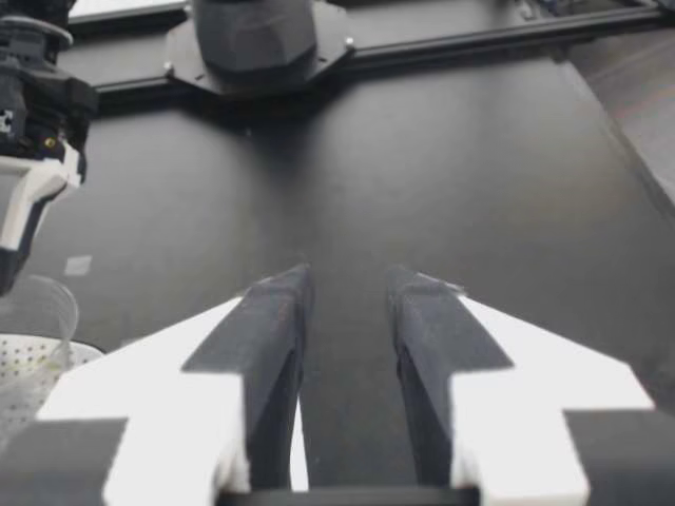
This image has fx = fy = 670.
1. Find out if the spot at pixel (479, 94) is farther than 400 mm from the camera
Yep
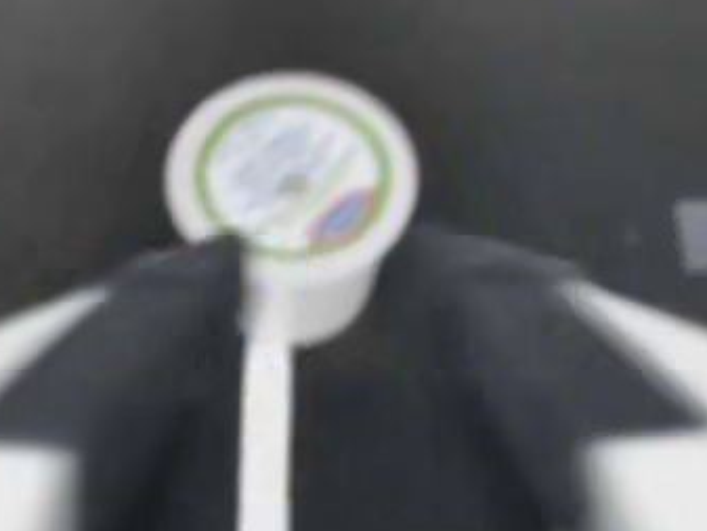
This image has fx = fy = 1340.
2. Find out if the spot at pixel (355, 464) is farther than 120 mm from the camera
Yep
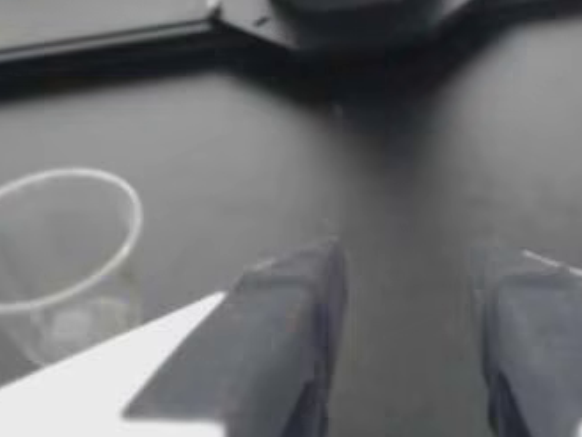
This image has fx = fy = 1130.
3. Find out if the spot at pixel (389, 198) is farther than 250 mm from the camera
Yep
